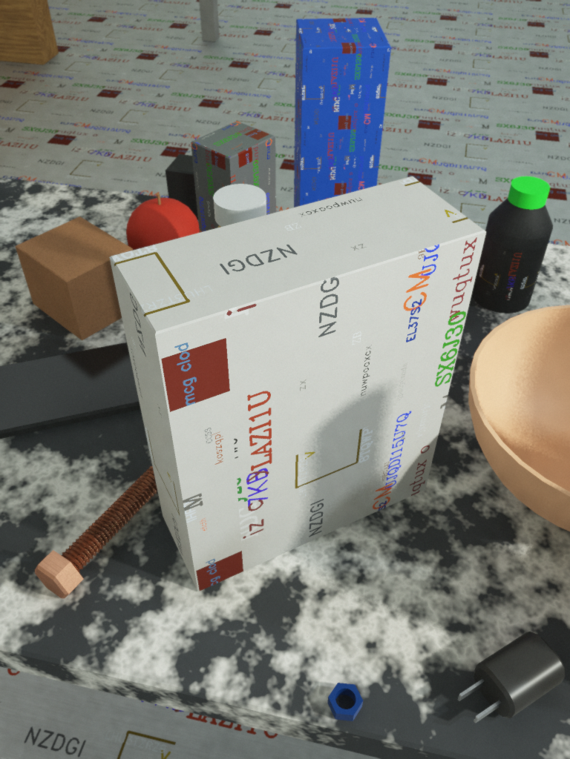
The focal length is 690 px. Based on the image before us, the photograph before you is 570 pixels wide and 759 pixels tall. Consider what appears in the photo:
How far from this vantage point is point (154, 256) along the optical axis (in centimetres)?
31.6

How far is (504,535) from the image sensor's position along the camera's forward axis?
0.450 metres

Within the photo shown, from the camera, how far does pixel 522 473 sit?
0.397m

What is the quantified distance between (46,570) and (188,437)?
0.480ft

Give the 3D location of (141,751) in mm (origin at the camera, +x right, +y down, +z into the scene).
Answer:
(-189, 491, 914)

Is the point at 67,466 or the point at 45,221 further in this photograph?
the point at 45,221

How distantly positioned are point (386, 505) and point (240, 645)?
13.3 centimetres

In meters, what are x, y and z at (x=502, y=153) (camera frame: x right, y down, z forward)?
(0.674, -0.699, 2.147)

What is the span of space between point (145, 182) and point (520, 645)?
186.4 centimetres

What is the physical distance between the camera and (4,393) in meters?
0.530

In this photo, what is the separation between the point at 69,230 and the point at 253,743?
708 millimetres

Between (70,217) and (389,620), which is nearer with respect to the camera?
(389,620)

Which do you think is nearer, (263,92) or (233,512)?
(233,512)

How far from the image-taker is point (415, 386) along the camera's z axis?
0.389 m

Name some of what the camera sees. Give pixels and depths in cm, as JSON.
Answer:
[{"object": "box", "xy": [296, 366], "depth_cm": 33.1}]

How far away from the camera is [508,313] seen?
0.615m

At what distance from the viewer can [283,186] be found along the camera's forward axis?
199.7 cm

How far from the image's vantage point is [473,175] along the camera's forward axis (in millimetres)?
2047
